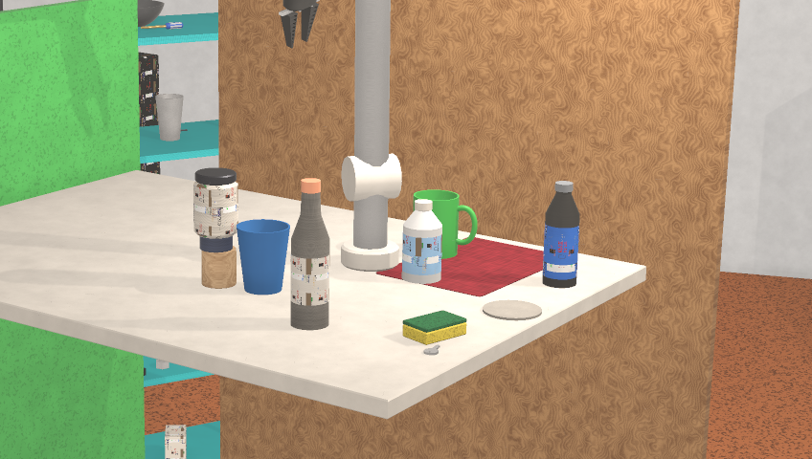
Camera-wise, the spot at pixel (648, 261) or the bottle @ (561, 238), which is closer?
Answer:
bottle @ (561, 238)
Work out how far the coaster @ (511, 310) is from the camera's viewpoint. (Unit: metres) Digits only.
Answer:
2.78
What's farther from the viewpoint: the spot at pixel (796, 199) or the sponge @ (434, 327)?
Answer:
spot at pixel (796, 199)
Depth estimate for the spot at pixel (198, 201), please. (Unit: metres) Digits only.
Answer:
2.83
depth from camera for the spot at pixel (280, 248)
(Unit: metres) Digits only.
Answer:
2.82
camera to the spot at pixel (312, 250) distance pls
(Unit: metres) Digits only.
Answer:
2.63
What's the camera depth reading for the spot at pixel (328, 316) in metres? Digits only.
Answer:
2.69
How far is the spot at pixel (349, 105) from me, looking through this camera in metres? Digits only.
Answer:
3.71
